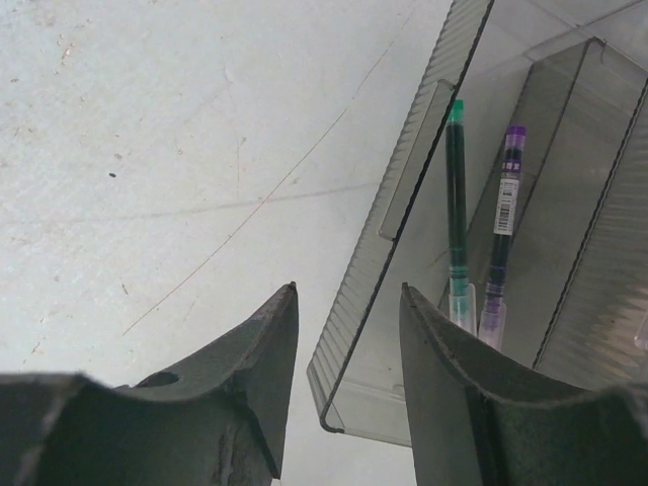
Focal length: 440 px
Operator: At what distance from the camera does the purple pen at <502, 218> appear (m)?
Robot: 0.230 m
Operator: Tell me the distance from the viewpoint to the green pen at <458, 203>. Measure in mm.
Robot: 225 mm
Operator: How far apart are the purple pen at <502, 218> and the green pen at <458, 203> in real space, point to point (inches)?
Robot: 1.1 in
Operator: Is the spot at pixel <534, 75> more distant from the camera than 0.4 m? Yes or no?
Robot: no
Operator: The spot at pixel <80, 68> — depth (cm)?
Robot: 24.3 cm
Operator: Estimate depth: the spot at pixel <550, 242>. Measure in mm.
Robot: 215 mm
